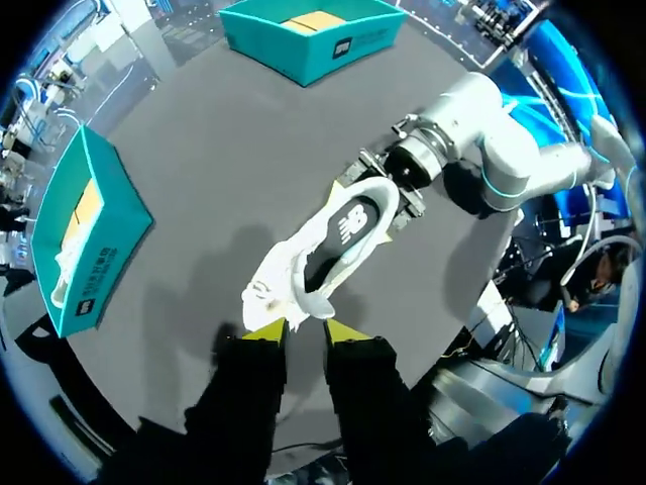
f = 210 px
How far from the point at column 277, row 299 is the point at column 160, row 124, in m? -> approx 0.465 metres
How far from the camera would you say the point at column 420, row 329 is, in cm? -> That's 35.6 centimetres.
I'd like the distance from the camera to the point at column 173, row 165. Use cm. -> Depth: 33.7 centimetres.
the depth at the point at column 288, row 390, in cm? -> I'd estimate 32.6 centimetres.
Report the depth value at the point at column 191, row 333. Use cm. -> Maybe 31.9 centimetres.
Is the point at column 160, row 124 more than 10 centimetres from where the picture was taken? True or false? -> True
